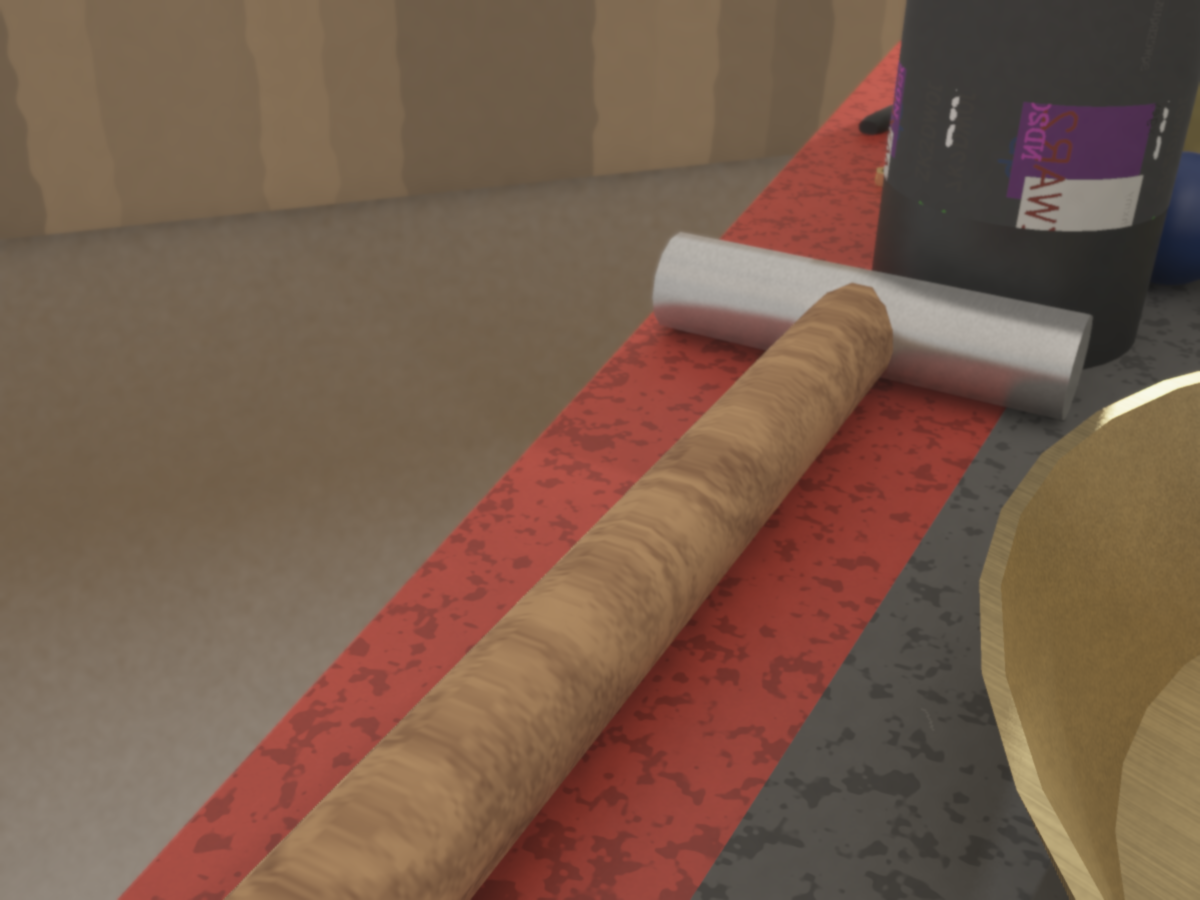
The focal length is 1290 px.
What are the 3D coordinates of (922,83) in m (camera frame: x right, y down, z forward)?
(0.082, -0.094, 0.329)

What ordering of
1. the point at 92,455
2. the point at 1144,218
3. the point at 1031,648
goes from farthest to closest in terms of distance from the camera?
the point at 92,455, the point at 1144,218, the point at 1031,648

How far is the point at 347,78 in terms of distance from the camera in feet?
10.102

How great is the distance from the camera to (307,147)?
10.248ft

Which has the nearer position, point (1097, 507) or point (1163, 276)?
point (1097, 507)

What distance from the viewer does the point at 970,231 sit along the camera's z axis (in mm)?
332

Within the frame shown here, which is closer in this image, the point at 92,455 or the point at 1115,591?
the point at 1115,591

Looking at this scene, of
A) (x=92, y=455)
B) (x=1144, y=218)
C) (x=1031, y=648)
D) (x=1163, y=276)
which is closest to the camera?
(x=1031, y=648)

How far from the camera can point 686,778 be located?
0.703ft

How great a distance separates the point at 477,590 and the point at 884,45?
358.5 cm

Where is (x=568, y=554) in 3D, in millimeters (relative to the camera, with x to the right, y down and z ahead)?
(-6, 18, 228)

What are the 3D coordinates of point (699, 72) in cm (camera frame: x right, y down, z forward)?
(26.2, -99.4, 339.9)

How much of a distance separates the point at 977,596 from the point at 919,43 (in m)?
0.150

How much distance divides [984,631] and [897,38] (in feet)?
12.015

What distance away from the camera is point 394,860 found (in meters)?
0.167

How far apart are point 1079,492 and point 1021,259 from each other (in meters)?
0.127

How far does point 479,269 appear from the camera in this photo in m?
2.863

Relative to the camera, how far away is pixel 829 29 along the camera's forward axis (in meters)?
3.475

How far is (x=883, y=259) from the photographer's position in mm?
362

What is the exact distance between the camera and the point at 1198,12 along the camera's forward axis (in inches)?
12.03

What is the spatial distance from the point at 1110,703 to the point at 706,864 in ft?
0.239

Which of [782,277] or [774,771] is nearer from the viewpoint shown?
[774,771]

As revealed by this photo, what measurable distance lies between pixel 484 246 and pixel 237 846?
9.319 ft
